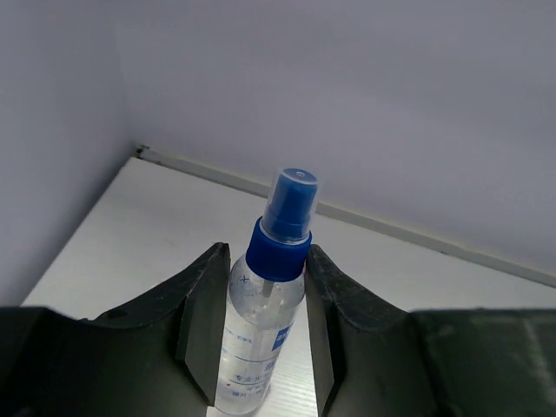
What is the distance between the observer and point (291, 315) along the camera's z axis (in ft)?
0.446

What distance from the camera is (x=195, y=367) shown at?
0.087 m

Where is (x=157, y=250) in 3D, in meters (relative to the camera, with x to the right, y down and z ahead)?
(-0.174, 0.053, 0.481)

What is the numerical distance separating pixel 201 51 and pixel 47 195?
0.271 metres

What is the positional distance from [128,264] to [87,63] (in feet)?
0.867

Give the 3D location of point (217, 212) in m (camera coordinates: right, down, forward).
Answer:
(-0.099, -0.002, 0.538)

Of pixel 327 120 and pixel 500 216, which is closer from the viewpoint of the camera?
pixel 327 120

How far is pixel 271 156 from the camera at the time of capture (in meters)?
0.559

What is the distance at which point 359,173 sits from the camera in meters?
0.541

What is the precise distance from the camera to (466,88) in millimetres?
397

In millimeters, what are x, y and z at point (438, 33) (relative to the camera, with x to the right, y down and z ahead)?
(170, -193, 361)

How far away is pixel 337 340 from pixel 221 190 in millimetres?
518

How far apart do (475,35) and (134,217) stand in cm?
48.9

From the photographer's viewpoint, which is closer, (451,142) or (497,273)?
(451,142)

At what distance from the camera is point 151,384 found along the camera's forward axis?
63 mm

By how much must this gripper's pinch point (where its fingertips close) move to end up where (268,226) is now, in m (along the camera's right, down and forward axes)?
(0.001, -0.012, -0.028)

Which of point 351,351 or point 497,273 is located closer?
point 351,351

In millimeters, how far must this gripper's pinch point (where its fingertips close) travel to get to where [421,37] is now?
342

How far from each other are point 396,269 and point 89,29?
0.540 m

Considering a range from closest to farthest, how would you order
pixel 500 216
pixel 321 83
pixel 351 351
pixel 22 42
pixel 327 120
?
pixel 351 351
pixel 22 42
pixel 321 83
pixel 327 120
pixel 500 216

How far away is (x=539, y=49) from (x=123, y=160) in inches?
23.28

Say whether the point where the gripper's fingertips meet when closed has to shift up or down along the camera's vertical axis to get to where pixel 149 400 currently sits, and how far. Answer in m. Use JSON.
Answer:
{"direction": "down", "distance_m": 0.020}

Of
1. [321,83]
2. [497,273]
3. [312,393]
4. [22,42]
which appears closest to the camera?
[22,42]

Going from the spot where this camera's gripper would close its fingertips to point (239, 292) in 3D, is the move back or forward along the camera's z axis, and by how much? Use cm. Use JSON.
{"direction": "back", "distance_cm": 2.0}

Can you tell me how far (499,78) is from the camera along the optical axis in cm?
38.1

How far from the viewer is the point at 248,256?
12.8 cm

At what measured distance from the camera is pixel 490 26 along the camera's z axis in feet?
1.132
